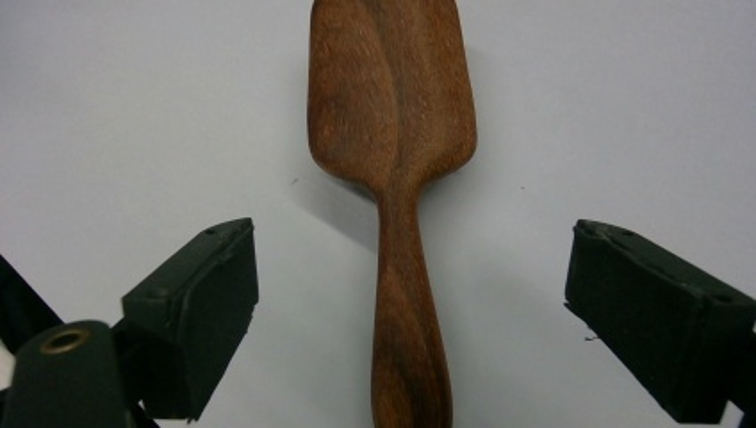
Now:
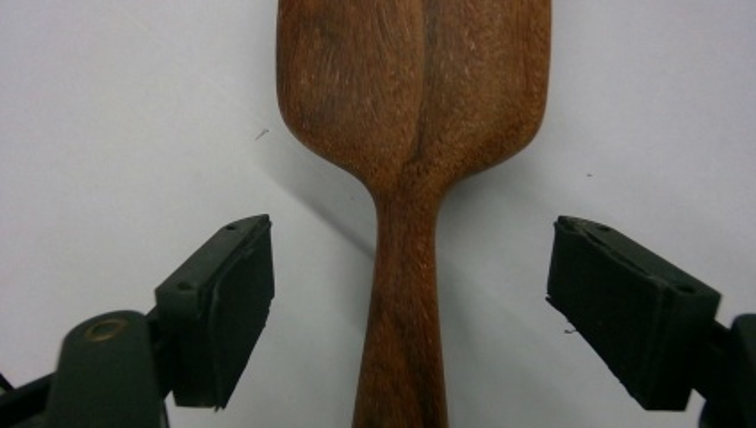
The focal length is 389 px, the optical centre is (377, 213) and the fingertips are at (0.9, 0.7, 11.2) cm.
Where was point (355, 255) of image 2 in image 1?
[364, 254]
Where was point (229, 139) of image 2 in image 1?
[271, 187]
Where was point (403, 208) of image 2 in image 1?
[394, 197]
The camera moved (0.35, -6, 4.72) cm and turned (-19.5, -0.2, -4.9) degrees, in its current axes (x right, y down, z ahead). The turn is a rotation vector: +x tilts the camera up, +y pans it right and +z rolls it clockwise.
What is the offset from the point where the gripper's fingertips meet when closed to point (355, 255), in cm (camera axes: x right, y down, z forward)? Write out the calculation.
Match in image 1: (364, 254)
Lens distortion: small
With the camera's turn undone = (364, 254) rotated by (19.5, 0.2, 4.9) degrees = (367, 119)
Parallax in y = 119 - 255 = -136 px
Pixels from centre = 119 - 213 = -94 px
Depth = (focal length · move down - pixels from centre · move ahead) / parallax = (389 · (-6) - (-94) · 4.72) / (-136) = (-2334 - (-443.68)) / (-136) = -1890.32 / (-136) = 13.9 cm
Right of the camera = (x - centre x) · depth / focal length = (355 - 377) · 13.9 / 389 = -0.8 cm
Down from the camera = (y - centre y) · depth / focal length = (255 - 213) · 13.9 / 389 = 1.5 cm
From the fingertips = (right, down, depth) - fingertips = (-0.8, 1.5, 13.9) - (0.9, 0.7, 11.2) = (-1.7, 0.8, 2.7) cm
Between the fingers? no
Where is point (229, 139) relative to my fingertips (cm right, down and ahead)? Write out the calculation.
Match in image 1: (271, 187)
Lens distortion: small
With the camera's turn undone = (271, 187) rotated by (19.5, 0.2, 4.9) degrees = (272, 35)
Parallax in y = 35 - 139 = -104 px
Pixels from centre = 35 - 213 = -178 px
Depth = (focal length · move down - pixels from centre · move ahead) / parallax = (389 · (-6) - (-178) · 4.72) / (-104) = (-2334 - (-840.16)) / (-104) = -1493.84 / (-104) = 14.4 cm
Right of the camera = (x - centre x) · depth / focal length = (229 - 377) · 14.4 / 389 = -5.5 cm
Down from the camera = (y - centre y) · depth / focal length = (139 - 213) · 14.4 / 389 = -2.7 cm
From the fingertips = (right, down, depth) - fingertips = (-5.5, -2.7, 14.4) - (0.9, 0.7, 11.2) = (-6.4, -3.4, 3.2) cm
Between the fingers? no
